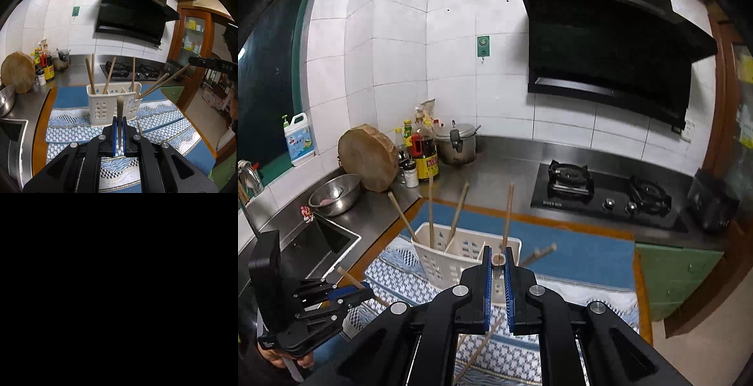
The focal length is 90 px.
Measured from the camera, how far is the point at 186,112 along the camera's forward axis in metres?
1.364

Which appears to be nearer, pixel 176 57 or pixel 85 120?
pixel 85 120

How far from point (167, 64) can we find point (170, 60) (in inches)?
3.12

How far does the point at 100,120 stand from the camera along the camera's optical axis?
0.307 metres

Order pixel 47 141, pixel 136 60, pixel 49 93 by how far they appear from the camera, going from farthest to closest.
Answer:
pixel 136 60
pixel 49 93
pixel 47 141

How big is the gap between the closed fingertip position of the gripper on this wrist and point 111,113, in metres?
0.177

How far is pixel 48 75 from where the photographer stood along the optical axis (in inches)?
21.09

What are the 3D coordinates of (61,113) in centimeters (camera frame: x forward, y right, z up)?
(33.1, -25.0, -7.4)

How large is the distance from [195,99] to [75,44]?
197.9cm

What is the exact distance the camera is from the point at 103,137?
0.071 metres

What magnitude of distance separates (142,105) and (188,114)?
150.4 cm

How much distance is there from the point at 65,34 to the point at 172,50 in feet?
5.122

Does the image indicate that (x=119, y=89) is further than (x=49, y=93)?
No

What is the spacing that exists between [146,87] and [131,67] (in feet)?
1.924

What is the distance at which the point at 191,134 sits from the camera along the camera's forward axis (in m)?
0.330

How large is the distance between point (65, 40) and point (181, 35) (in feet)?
5.415

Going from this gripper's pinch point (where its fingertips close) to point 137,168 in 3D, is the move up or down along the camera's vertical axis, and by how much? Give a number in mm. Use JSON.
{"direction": "down", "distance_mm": 186}

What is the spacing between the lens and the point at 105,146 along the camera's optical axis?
66 millimetres

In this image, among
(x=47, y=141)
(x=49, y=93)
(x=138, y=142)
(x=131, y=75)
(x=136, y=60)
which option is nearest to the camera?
(x=138, y=142)

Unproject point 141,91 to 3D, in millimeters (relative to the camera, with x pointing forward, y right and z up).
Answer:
(569, 139, 29)

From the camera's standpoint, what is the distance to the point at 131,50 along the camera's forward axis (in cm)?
108.9

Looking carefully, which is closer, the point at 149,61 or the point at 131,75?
the point at 131,75

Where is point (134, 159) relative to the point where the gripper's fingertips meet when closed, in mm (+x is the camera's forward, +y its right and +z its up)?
(106, 46, -167)

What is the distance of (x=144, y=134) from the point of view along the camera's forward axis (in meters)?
0.323

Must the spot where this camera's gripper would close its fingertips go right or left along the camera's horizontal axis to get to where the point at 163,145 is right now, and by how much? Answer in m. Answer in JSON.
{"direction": "right", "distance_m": 0.034}

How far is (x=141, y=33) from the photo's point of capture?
36.24 inches

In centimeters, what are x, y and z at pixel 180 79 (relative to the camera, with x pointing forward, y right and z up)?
(106.0, 84.1, 23.0)
